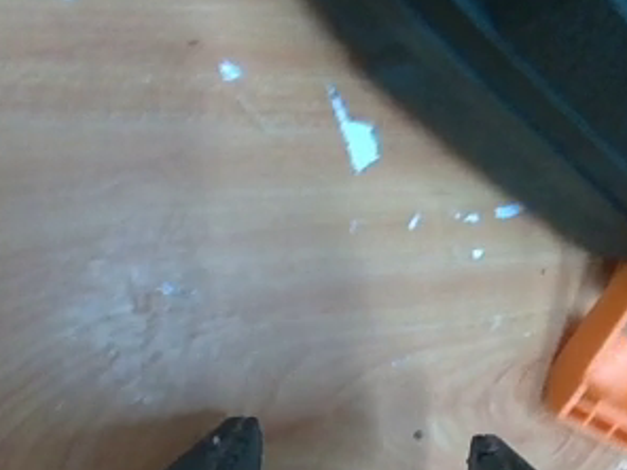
Report the point-to-point distance between the point at <240, 360> and the point at <151, 159>. Answer in centimetres. Answer: about 3.8 cm
Report the point-to-point distance between the point at <456, 291> and the point at <464, 206>. Answer in centimetres. Answer: about 1.8 cm
Report the point-to-point distance between the point at <229, 170> and the point at <267, 363>. Answer in centimetres. Answer: about 3.5 cm
